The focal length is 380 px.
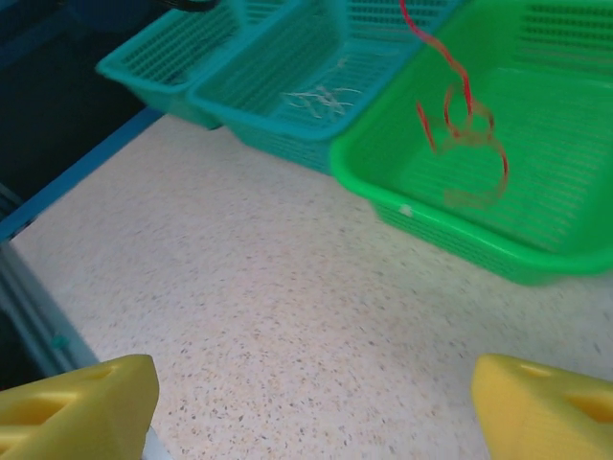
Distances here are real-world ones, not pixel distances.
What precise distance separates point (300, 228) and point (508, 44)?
372 millimetres

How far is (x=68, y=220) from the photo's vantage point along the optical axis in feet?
1.883

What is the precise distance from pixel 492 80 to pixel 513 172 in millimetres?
172

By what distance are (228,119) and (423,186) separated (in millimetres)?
243

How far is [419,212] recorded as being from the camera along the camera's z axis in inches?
11.81

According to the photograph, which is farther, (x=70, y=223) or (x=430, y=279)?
(x=70, y=223)

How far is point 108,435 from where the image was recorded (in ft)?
0.243

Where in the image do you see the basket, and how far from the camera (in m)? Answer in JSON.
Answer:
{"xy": [431, 225], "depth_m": 0.299}

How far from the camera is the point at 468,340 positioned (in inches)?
12.89

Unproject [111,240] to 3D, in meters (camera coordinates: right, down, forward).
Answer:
(-0.275, 0.009, 0.523)

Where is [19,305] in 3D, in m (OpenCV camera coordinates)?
(-0.388, 0.096, 0.499)

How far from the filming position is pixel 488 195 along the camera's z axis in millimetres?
404

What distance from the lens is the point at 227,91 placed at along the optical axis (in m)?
0.536

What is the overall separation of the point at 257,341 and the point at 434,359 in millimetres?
169

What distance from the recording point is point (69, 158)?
68.7cm

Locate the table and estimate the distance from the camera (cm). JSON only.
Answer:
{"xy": [287, 316], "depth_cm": 38.5}

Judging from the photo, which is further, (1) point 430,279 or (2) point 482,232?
(1) point 430,279

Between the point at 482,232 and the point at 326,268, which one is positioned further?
the point at 326,268

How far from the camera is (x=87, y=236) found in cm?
54.0
